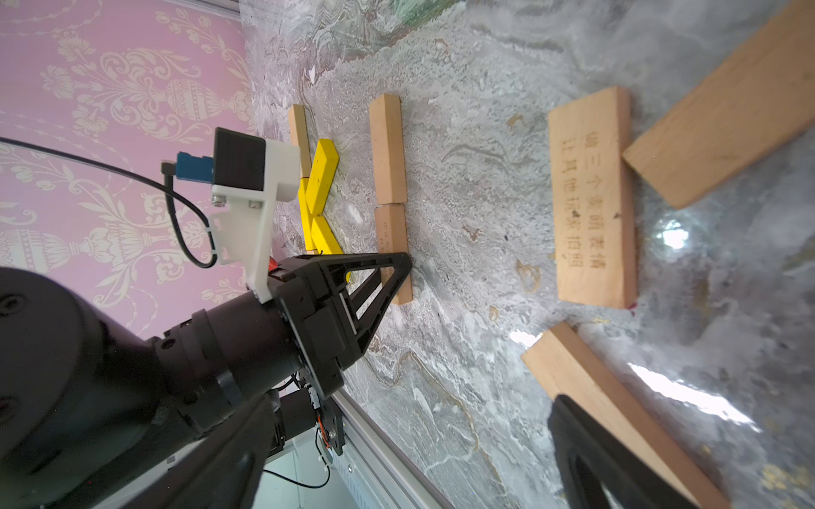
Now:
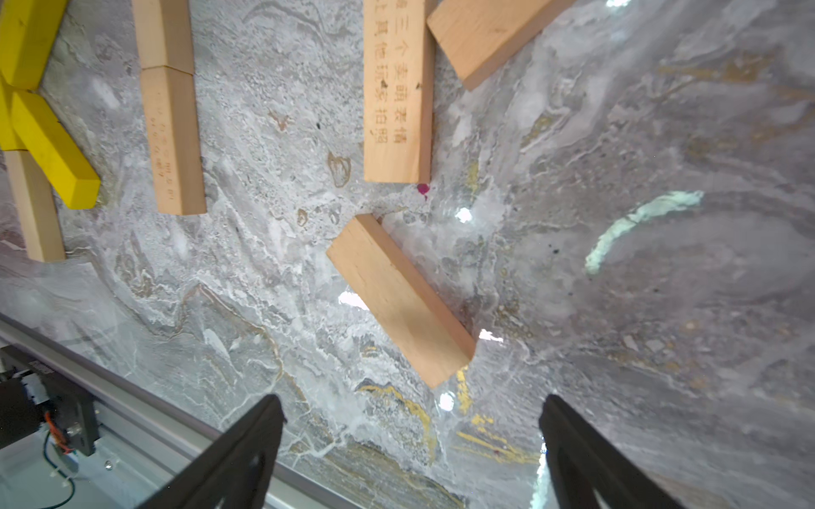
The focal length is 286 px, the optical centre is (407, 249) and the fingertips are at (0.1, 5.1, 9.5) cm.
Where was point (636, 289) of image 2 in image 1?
out of view
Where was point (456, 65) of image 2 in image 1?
[666, 194]
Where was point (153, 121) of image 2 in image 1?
[382, 239]
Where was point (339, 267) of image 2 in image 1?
[535, 372]
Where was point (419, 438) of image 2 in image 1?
out of view
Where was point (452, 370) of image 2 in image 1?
out of view
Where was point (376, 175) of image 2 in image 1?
[572, 296]
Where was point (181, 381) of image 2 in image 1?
[396, 423]
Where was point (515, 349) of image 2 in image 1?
out of view
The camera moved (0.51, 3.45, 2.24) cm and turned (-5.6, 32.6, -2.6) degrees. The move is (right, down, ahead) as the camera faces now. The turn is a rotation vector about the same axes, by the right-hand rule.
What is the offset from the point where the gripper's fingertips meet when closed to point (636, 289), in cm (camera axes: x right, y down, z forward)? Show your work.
Match in image 1: out of view, so can't triangulate
Depth ≈ 10.2 cm
Right of the camera = (x - centre x) × depth / focal length = (636 - 407) × 10.2 / 286 = 8.2 cm
Down from the camera = (y - centre y) × depth / focal length = (289 - 249) × 10.2 / 286 = 1.4 cm
From the fingertips = (right, down, depth) - fingertips = (8.2, 1.4, 10.2) - (0.1, 5.1, 9.5) = (8.1, -3.7, 0.7) cm
Between the fingers? no
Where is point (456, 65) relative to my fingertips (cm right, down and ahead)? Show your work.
Match in image 1: (666, 194)
Lens distortion: small
With the camera's turn undone = (666, 194) rotated by (5.6, -32.6, 2.6) degrees = (459, 188)
Parallax in y = 188 - 65 = 123 px
Pixels from centre = 188 - 249 = -61 px
Depth = (focal length × move down - pixels from centre × move ahead) / parallax = (286 × 3.45 - (-61) × 2.24) / 123 = (986.7 - (-136.64)) / 123 = 1123.34 / 123 = 9.1 cm
Right of the camera ≈ 1.6 cm
Down from the camera ≈ -5.5 cm
From the fingertips = (right, down, depth) - fingertips = (1.6, -5.5, 9.1) - (0.1, 5.1, 9.5) = (1.5, -10.6, -0.4) cm
Between the fingers? no
